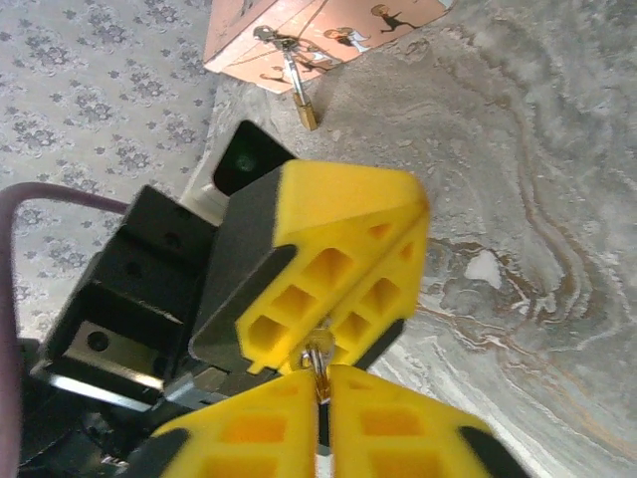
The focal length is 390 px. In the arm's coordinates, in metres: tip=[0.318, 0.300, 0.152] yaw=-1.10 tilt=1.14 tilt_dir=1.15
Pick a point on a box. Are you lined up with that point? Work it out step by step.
Box: pixel (328, 25)
Where the gripper would land if lowered vertically: (569, 376)
Error right in the image ~ -0.086 m
Error up in the image ~ 0.236 m
Image right, in the arm's axes = (cos(yaw), sin(yaw)) = (cos(-1.10), sin(-1.10)) = (0.454, -0.891)
Image up, in the arm's axes = (-sin(yaw), cos(yaw)) = (0.891, 0.454)
Move = error right * image right + error up * image up = -0.086 * (0.454, -0.891) + 0.236 * (0.891, 0.454) = (0.171, 0.184) m
New position = tip + move = (0.318, 0.300) + (0.171, 0.184) = (0.489, 0.484) m
Distance to move = sqrt(0.171**2 + 0.184**2) = 0.251 m
Lined up (within 0.02 m)? 0.251 >= 0.02, so no
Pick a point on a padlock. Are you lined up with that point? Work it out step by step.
Padlock: pixel (306, 112)
Where the gripper would land if lowered vertically: (569, 376)
Error right in the image ~ -0.160 m
Error up in the image ~ 0.219 m
Image right, in the arm's axes = (cos(yaw), sin(yaw)) = (cos(-1.10), sin(-1.10)) = (0.454, -0.891)
Image up, in the arm's axes = (-sin(yaw), cos(yaw)) = (0.891, 0.454)
Move = error right * image right + error up * image up = -0.160 * (0.454, -0.891) + 0.219 * (0.891, 0.454) = (0.122, 0.242) m
New position = tip + move = (0.318, 0.300) + (0.122, 0.242) = (0.440, 0.542) m
Distance to move = sqrt(0.122**2 + 0.242**2) = 0.271 m
Lined up (within 0.02 m)? 0.271 >= 0.02, so no
